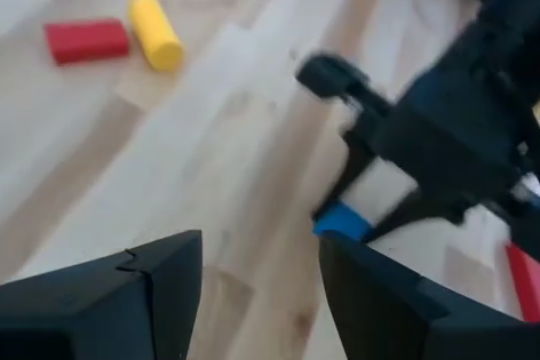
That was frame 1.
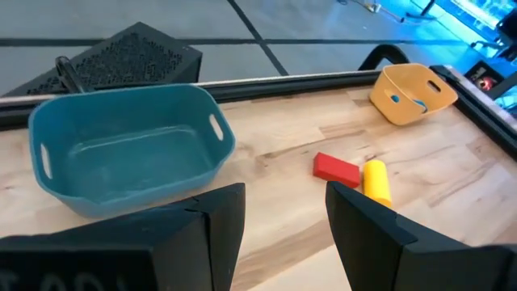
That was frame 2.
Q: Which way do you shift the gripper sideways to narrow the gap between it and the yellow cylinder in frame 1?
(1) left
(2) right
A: 1
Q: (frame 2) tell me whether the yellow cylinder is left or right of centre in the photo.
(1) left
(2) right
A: 2
